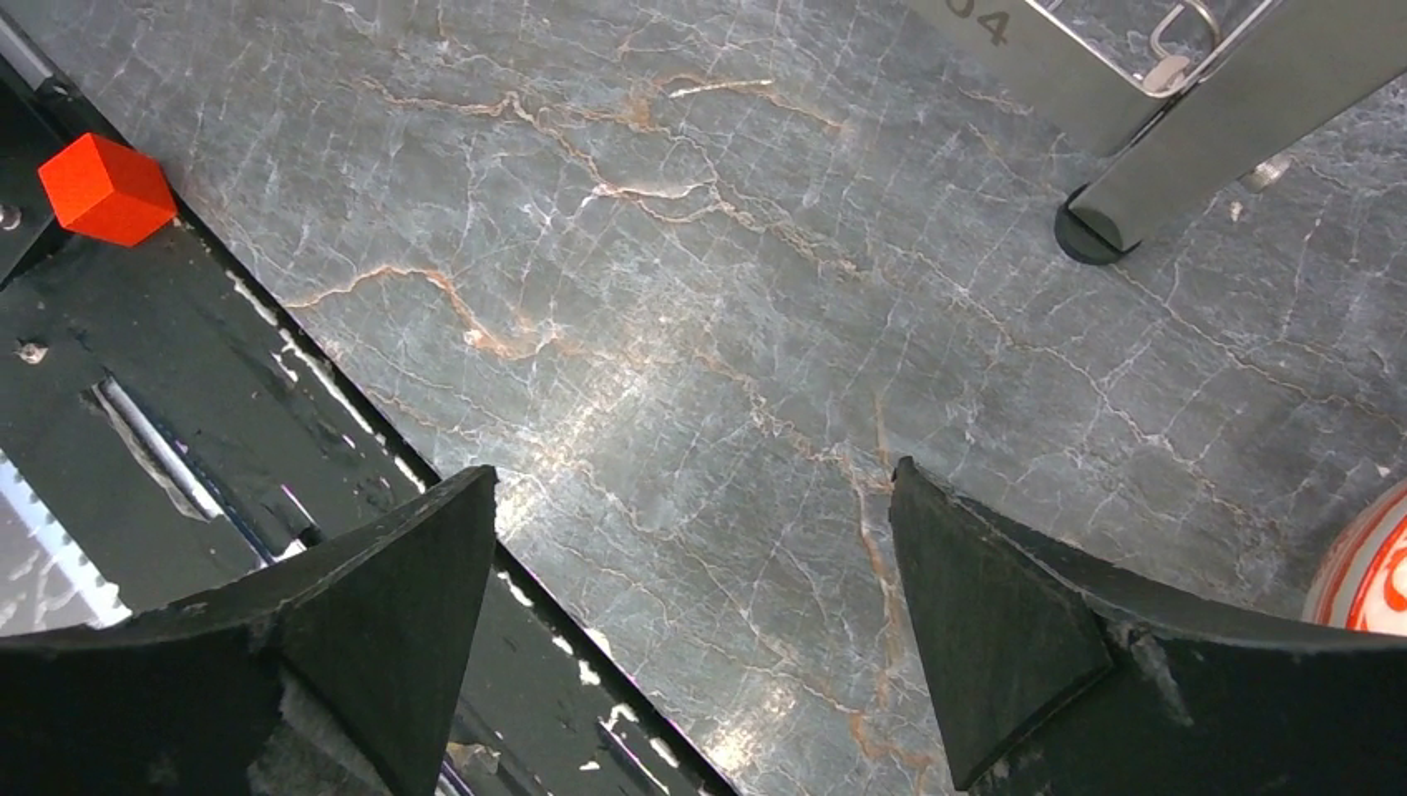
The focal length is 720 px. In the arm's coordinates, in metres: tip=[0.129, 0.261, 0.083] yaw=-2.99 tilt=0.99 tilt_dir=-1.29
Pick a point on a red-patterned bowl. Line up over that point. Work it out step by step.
Red-patterned bowl: pixel (1356, 601)
Going straight down, the gripper lands at: (742, 475)
Offset right in the image ≈ 0.130 m
Offset up in the image ≈ -0.024 m
Image right, in the arm's axes = (cos(yaw), sin(yaw)) = (cos(-2.99), sin(-2.99)) = (-0.989, -0.151)
Image up, in the arm's axes = (-sin(yaw), cos(yaw)) = (0.151, -0.989)
Move = offset right · image right + offset up · image up = 0.130 · (-0.989, -0.151) + (-0.024) · (0.151, -0.989) = (-0.132, 0.004) m
New position = tip + move = (0.129, 0.261) + (-0.132, 0.004) = (-0.003, 0.265) m
Length of the move = √((-0.132)² + 0.004²) = 0.132 m
Lined up before moving (within 0.02 m)? 0.132 ≥ 0.02, so no
